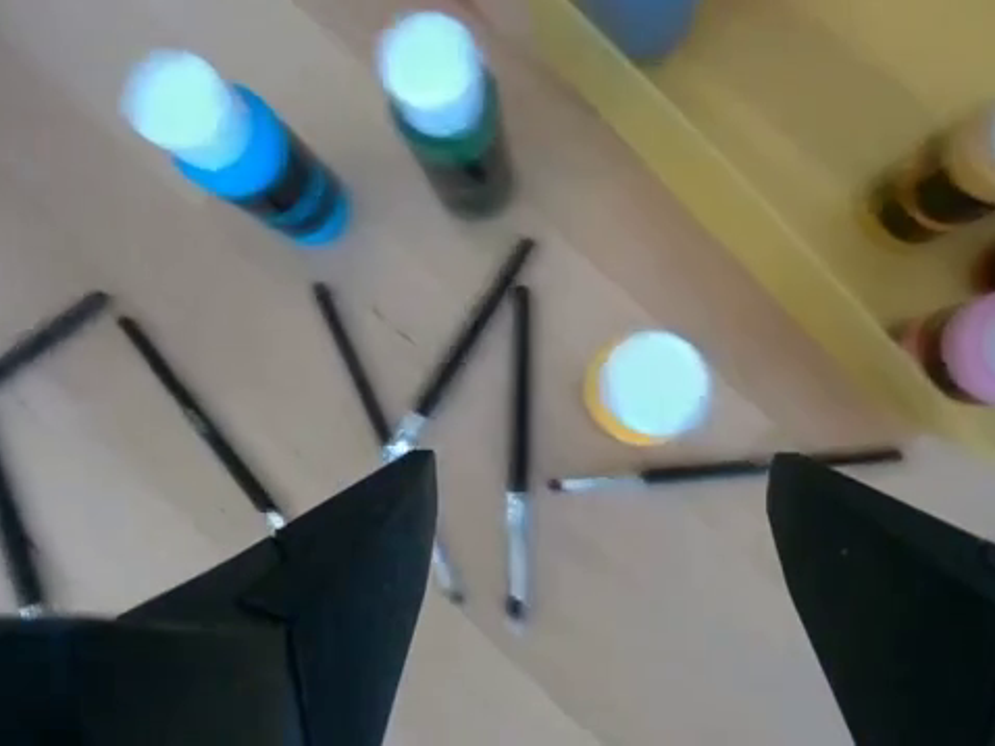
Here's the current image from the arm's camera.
the small blue bottle at [225, 123] sideways distance from gripper (metres; count left as positive) = 0.101
the small blue bottle at [225, 123] up/down offset (gripper frame) (metres; positive means down) = -0.053
